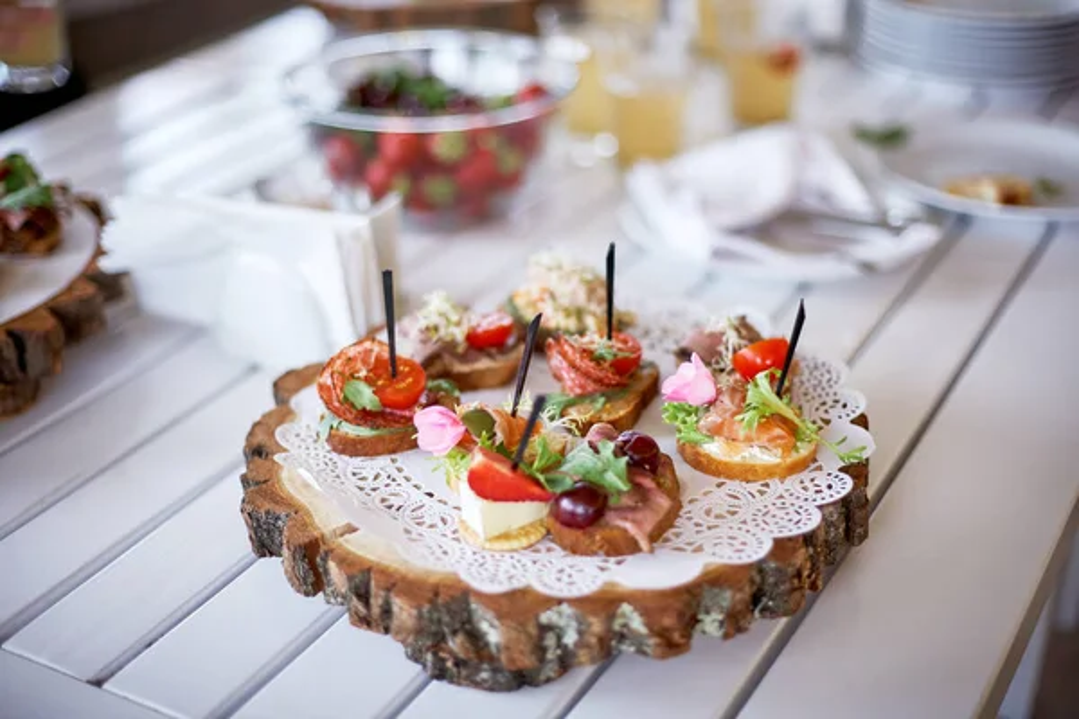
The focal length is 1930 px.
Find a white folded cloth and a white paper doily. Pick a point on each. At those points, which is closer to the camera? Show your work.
White folded cloth: at (763, 193), depth ~ 140.1 cm
White paper doily: at (547, 567), depth ~ 101.6 cm
Comparison: 101.6 < 140.1
Closer: white paper doily
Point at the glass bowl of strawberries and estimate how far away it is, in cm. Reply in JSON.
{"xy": [432, 115], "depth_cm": 137.0}
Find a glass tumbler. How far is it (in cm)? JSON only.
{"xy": [651, 97], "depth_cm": 148.2}
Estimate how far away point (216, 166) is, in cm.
149.5
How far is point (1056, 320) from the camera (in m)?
1.294
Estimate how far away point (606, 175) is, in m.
1.510
